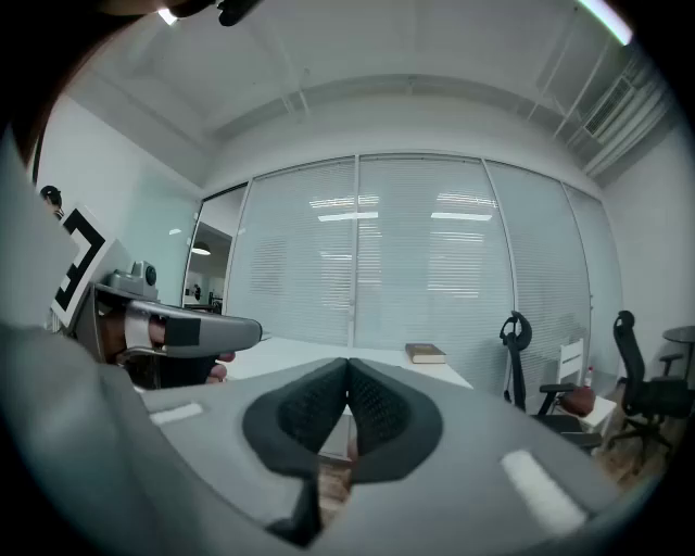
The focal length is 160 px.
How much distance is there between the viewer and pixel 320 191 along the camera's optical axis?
49.19 inches

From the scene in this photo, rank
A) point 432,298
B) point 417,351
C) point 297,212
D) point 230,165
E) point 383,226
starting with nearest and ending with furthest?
point 417,351
point 432,298
point 383,226
point 297,212
point 230,165

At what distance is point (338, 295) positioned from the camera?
1.066 meters

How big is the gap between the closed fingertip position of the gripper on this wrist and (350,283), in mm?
948

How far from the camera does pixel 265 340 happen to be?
3.062ft

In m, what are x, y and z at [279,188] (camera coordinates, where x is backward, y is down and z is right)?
(-1.347, -0.821, -0.641)

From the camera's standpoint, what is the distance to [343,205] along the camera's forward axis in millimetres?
1184

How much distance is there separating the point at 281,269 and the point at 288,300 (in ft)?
0.780

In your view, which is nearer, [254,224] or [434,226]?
[434,226]

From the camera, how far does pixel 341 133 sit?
1.332 m

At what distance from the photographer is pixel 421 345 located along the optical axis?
0.851 m

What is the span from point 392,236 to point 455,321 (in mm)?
695

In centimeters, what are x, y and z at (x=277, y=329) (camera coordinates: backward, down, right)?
(-109.9, 38.1, -51.4)

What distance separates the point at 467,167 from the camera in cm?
105.8

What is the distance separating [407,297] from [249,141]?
2635 millimetres

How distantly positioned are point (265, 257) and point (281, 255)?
6.14 inches

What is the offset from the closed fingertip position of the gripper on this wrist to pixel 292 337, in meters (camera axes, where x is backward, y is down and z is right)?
(-0.959, 0.365, -0.382)

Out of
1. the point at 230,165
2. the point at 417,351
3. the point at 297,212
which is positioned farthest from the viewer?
the point at 230,165

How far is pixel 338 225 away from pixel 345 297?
521mm

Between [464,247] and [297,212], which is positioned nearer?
[464,247]

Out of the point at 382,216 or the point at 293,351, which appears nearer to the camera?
the point at 293,351

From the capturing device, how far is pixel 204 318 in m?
0.092

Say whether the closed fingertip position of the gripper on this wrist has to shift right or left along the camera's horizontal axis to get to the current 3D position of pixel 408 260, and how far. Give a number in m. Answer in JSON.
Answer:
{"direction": "right", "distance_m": 0.398}

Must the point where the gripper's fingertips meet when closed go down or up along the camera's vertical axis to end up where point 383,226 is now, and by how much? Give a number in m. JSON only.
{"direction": "up", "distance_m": 0.404}

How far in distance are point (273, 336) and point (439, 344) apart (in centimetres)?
110.8

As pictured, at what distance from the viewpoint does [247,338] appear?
12.0 cm

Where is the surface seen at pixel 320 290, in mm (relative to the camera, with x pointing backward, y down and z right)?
(-1094, 92, -189)
